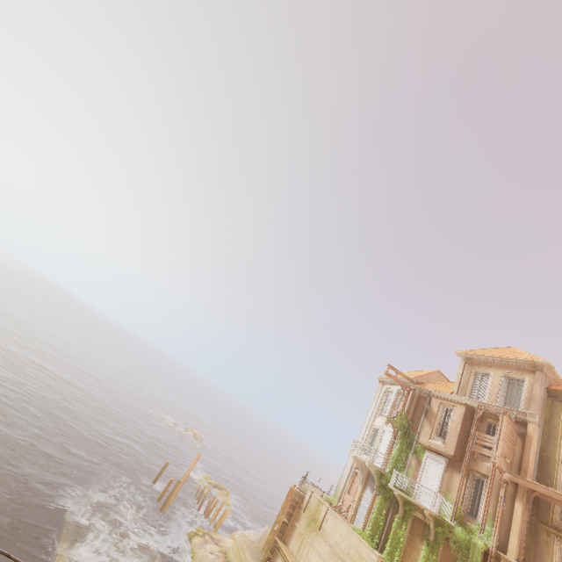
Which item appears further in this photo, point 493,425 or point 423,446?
point 423,446

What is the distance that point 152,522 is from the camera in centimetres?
2481

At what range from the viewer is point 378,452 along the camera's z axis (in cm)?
2330

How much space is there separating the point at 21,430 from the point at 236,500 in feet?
102

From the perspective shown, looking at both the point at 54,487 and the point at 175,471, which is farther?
the point at 175,471

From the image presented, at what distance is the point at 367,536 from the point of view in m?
20.8

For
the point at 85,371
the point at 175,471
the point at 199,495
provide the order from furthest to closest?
the point at 85,371, the point at 175,471, the point at 199,495

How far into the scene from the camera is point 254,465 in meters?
75.2

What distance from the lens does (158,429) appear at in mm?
52969

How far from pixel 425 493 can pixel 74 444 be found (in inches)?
1313

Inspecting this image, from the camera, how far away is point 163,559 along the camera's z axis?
2138 cm

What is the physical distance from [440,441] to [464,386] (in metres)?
4.85

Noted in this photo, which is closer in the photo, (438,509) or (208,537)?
(438,509)

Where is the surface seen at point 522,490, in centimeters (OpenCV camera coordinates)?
(1453, 1258, 1688)

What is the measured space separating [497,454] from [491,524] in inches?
158

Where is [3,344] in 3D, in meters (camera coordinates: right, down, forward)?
(-44.95, 10.33, 45.59)

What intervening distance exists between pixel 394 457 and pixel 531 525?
28.1 ft

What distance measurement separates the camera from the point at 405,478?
2039 cm

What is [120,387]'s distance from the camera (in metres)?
67.0

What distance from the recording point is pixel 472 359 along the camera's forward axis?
942 inches

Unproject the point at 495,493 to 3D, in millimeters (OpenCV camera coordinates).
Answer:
(13658, 13490, 17875)

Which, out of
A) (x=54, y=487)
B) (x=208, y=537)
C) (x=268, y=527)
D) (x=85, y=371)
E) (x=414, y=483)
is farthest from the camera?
(x=85, y=371)

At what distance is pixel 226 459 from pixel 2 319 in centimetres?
5757
